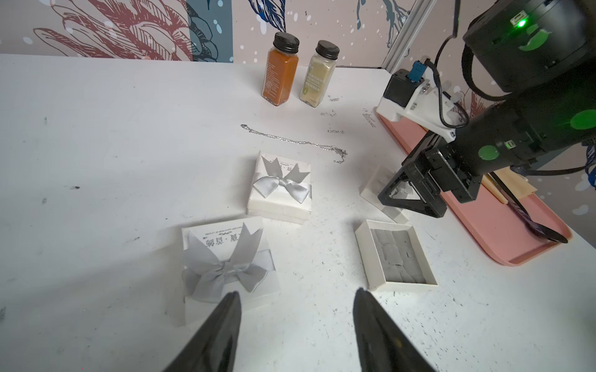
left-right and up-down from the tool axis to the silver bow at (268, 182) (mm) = left: 33, down: 21
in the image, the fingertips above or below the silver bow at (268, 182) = below
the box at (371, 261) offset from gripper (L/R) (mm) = right: 87
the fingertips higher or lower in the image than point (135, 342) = higher
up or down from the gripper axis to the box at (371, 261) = down
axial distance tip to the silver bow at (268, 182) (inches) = 6.0
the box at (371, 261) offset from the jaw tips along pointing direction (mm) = 116
